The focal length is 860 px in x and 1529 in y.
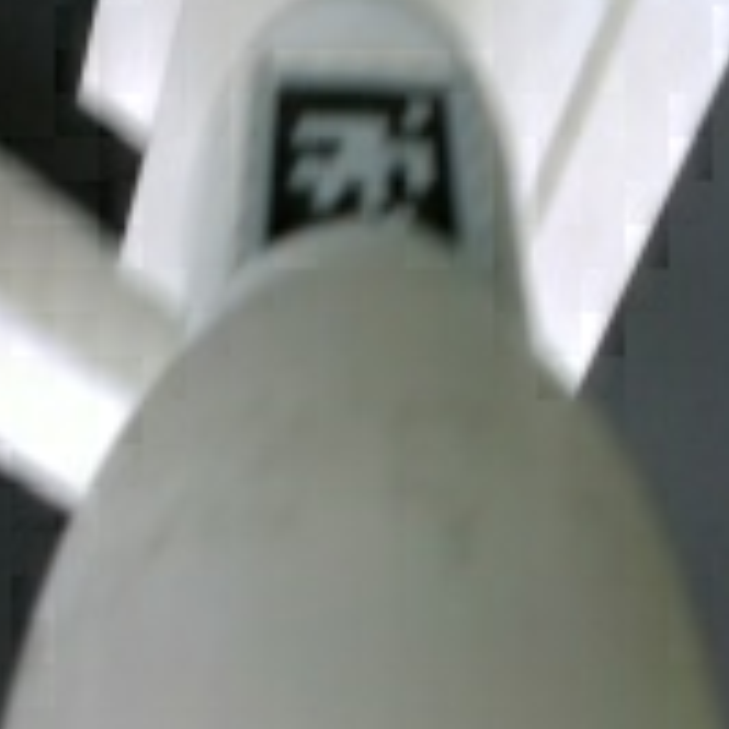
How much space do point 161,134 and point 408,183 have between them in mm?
55

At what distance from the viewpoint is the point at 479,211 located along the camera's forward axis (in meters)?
0.090

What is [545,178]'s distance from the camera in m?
0.176

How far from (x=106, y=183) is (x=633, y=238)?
0.117m

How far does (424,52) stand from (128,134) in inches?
4.48

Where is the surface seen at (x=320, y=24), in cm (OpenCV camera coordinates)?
(-0.5, -2.3, 10.4)

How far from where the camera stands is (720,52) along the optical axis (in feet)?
0.543

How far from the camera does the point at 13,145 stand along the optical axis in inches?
7.78

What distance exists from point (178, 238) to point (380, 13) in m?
0.047

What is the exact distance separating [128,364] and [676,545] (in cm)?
15.1

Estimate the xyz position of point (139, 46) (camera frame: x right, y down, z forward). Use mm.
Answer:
(-49, -39, 188)

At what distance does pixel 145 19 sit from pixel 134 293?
3.6cm

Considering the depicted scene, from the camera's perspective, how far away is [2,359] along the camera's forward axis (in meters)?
0.180

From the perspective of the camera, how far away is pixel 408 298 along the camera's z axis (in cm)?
7.2

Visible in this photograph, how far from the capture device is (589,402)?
0.743ft

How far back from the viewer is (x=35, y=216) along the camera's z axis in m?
0.196

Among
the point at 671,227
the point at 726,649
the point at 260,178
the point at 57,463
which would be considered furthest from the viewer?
the point at 726,649

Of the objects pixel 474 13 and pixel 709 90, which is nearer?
pixel 474 13

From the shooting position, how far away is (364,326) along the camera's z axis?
0.071 meters

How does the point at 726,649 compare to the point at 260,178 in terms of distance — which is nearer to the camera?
the point at 260,178

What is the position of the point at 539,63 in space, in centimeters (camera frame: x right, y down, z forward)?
(2.6, -2.5, 13.1)

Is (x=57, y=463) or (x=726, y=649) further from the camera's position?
(x=726, y=649)

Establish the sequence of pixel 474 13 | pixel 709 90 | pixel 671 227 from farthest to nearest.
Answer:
pixel 671 227
pixel 709 90
pixel 474 13
